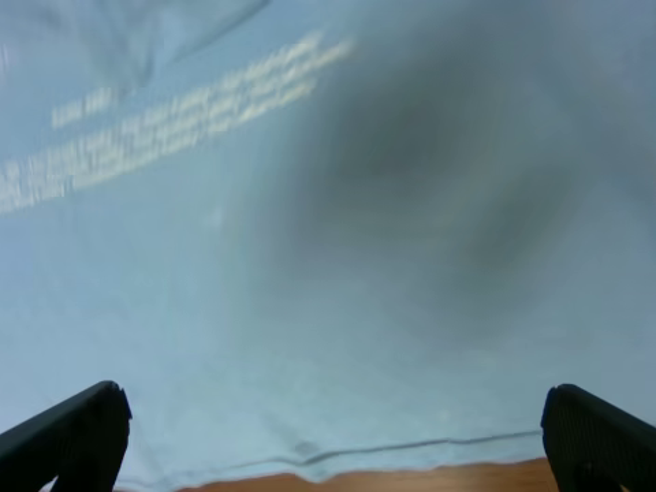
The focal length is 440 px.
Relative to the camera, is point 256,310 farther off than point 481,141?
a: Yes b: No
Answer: a
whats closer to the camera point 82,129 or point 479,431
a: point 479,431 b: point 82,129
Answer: b
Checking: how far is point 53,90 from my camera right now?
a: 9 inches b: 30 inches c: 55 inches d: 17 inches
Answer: a
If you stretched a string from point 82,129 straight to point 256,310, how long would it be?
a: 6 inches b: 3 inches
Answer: a
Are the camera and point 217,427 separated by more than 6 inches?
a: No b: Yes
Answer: b
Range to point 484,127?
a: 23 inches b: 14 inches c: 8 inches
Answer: c
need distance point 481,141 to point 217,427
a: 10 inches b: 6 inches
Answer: a
